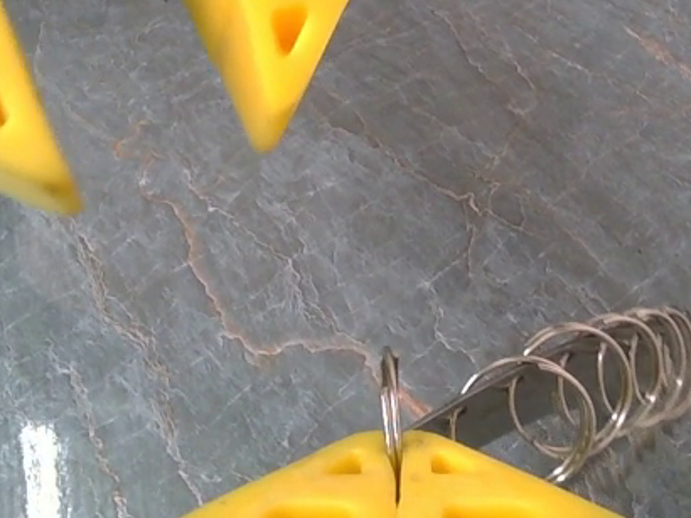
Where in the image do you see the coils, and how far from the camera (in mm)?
[607, 360], 271 mm

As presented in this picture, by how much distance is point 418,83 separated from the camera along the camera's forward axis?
0.359m

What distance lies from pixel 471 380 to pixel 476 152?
0.409 feet

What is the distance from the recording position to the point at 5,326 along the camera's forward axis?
0.949ft

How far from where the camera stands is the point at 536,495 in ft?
0.236

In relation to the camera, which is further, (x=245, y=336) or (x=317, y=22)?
(x=245, y=336)

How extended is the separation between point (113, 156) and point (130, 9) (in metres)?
0.123

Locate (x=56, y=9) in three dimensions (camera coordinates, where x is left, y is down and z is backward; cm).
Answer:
(17.8, -15.4, -41.2)

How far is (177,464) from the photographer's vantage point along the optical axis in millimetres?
253

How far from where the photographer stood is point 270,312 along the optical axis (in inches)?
11.25

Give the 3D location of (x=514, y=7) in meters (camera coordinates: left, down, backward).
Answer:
(-0.105, -0.156, -0.393)

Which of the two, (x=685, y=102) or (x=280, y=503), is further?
(x=685, y=102)

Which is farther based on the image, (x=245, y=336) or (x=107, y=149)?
(x=107, y=149)

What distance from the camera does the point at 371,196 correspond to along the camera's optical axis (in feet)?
1.041

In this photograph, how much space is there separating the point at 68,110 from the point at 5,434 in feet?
0.577

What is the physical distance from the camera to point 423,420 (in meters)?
0.250

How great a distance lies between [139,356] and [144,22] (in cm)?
22.3

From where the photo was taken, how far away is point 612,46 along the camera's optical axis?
369 millimetres
